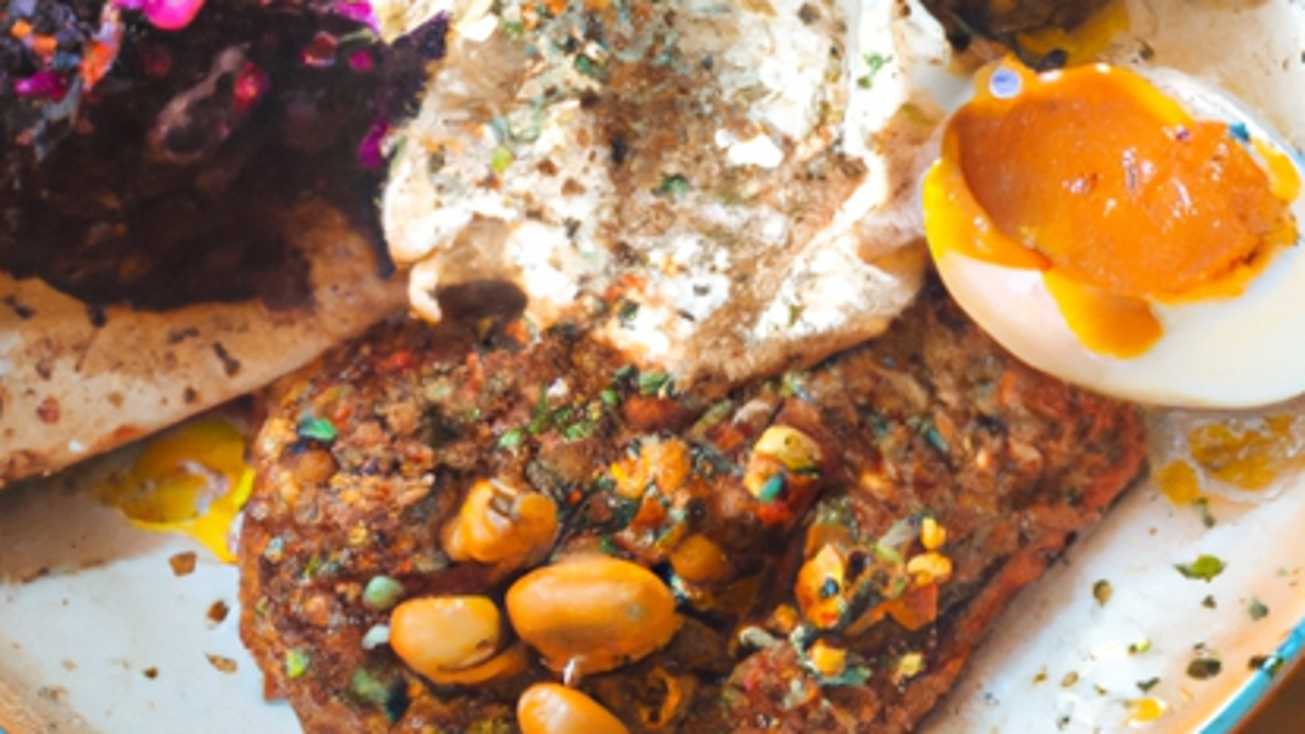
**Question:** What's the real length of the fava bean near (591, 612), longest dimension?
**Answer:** My estimate is 2.1 cm.

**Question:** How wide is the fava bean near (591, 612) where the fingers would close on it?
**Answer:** I'd estimate 1.5 cm.

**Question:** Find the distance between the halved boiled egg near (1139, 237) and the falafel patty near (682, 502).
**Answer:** Just about 6.9 cm.

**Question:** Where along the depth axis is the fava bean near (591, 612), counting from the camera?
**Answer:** It's about 23.6 cm away.

